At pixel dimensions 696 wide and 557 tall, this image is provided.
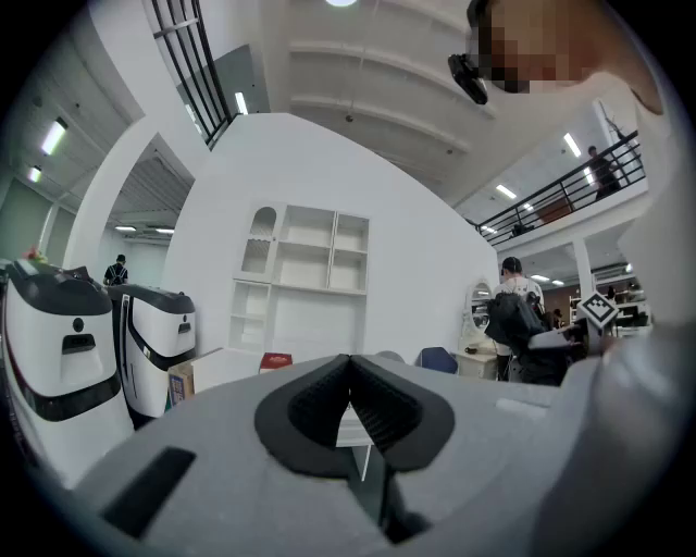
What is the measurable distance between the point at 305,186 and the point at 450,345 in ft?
7.506

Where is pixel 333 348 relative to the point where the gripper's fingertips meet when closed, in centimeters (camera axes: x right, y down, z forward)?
(-13.8, 55.8, 118.4)

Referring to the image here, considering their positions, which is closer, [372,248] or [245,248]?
[245,248]

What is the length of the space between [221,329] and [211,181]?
5.126 ft

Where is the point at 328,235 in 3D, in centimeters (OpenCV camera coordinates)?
(-18.3, -36.6, 147.1)

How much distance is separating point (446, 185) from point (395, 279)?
6154 mm

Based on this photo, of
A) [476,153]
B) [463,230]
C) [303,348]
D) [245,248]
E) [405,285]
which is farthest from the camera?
[476,153]

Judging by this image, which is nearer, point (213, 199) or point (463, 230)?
point (213, 199)

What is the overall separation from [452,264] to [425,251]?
1.360 ft

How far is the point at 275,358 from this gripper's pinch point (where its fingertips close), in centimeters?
95.6

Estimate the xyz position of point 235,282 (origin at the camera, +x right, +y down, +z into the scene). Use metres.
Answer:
(-0.798, 0.049, 1.021)

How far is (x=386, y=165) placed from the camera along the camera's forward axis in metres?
1.852

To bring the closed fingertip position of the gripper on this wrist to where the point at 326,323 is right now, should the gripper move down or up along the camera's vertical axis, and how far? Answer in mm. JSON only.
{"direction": "down", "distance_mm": 349}

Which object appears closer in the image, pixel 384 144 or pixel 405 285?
pixel 405 285

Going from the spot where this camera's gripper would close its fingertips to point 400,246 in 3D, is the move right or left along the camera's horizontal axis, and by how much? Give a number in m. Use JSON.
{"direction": "right", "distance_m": 0.522}

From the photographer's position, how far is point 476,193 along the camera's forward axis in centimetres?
433.9

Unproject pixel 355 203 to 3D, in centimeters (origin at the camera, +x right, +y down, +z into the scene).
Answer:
(6.3, -73.8, 161.2)

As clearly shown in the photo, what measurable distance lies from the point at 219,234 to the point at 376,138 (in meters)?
5.238

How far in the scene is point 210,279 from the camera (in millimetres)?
1183

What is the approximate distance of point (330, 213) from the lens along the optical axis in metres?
1.293

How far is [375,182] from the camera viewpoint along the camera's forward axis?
5.708ft

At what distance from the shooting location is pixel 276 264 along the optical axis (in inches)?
45.47

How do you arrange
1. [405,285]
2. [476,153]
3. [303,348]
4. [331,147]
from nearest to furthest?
[303,348] → [405,285] → [331,147] → [476,153]

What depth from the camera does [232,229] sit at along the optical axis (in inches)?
51.34

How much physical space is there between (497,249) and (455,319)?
4671mm

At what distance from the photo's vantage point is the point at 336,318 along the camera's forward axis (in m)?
1.352

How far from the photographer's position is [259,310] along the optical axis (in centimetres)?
122.6
